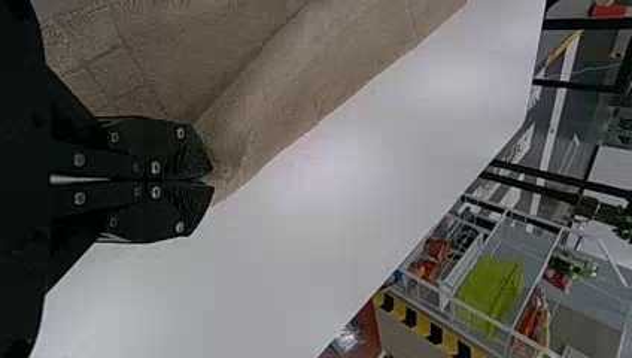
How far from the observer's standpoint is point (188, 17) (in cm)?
24.3

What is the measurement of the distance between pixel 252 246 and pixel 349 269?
0.693 ft

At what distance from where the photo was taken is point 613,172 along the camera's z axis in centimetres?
757.8

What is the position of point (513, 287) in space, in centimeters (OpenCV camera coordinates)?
(96.3, 54.8, 160.6)

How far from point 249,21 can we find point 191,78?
7.2 cm

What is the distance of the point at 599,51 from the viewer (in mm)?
4815

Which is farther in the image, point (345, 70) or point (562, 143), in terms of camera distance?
point (562, 143)

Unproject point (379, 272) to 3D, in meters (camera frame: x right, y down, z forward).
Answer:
(0.108, 0.174, 0.596)

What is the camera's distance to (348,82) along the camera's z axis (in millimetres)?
376

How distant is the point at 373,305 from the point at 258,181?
237.5cm

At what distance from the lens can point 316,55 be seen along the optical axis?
0.335 m

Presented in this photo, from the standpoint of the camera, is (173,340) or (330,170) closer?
(173,340)

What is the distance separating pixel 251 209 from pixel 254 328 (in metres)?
0.167

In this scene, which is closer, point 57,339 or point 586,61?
point 57,339

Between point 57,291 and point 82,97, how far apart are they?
14.7cm

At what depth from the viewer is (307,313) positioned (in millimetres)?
477

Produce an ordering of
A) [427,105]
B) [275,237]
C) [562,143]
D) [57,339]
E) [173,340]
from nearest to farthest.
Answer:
[57,339] < [173,340] < [275,237] < [427,105] < [562,143]

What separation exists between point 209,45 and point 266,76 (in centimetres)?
5.2

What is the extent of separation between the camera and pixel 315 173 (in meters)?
0.400

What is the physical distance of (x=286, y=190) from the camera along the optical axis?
1.229ft

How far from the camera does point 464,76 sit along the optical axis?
60.6 cm

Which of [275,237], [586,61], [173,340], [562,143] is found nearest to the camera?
[173,340]

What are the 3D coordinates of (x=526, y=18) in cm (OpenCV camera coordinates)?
(47.4, -36.6, 73.7)
